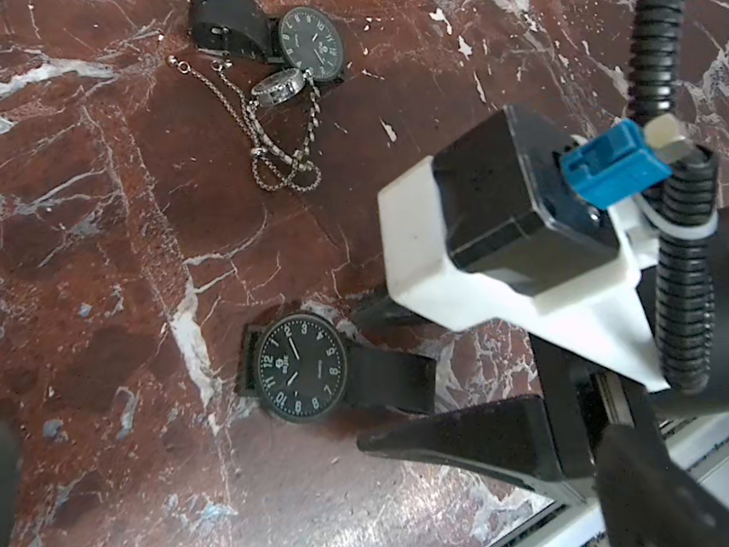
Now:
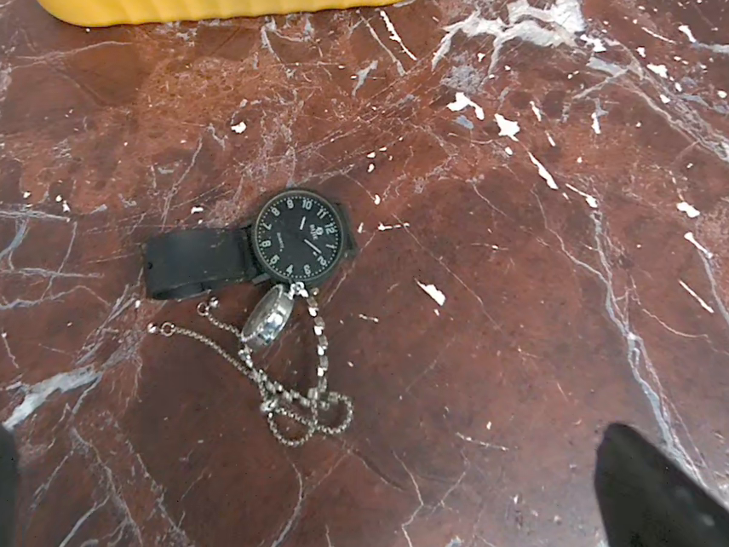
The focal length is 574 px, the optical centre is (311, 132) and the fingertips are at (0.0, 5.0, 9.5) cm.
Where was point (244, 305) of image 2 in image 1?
[249, 78]
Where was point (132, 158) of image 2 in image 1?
out of view
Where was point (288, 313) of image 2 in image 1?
[296, 89]
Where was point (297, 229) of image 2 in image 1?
[310, 39]
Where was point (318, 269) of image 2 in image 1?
[318, 74]
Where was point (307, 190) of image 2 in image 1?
[320, 17]
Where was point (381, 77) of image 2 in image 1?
out of view
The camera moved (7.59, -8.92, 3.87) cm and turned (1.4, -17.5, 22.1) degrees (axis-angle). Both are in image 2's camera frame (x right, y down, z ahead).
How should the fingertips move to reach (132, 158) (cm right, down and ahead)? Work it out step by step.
Same point in image 1: out of view, so can't triangulate
Depth by eye ≈ 27.0 cm
Right of the camera = (x - centre x) × depth / focal length = (132 - 311) × 27.0 / 574 = -8.4 cm
Down from the camera = (y - centre y) × depth / focal length = (158 - 132) × 27.0 / 574 = 1.2 cm
Offset = (right, down, depth) - fingertips = (-8.4, 1.2, 27.0) - (0.0, 5.0, 9.5) = (-8.4, -3.8, 17.5) cm
Between the fingers? no
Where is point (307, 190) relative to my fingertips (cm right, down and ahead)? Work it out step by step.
Same point in image 1: (320, 17)
Lens distortion: small
With the camera's turn undone = (320, 17) rotated by (-1.4, 17.5, -22.1) degrees = (453, -2)
Disparity in y = -2 - 190 = -192 px
Pixels from centre = -2 - 132 = -134 px
Depth = (focal length × move down - pixels from centre × move ahead) / disparity = (574 × (-8.92) - (-134) × 3.87) / (-192) = (-5120.08 - (-518.58)) / (-192) = -4601.5 / (-192) = 24.0 cm
Right of the camera = (x - centre x) × depth / focal length = (307 - 311) × 24.0 / 574 = -0.2 cm
Down from the camera = (y - centre y) × depth / focal length = (190 - 132) × 24.0 / 574 = 2.4 cm
Offset = (right, down, depth) - fingertips = (-0.2, 2.4, 24.0) - (0.0, 5.0, 9.5) = (-0.2, -2.6, 14.5) cm
Between the fingers? no
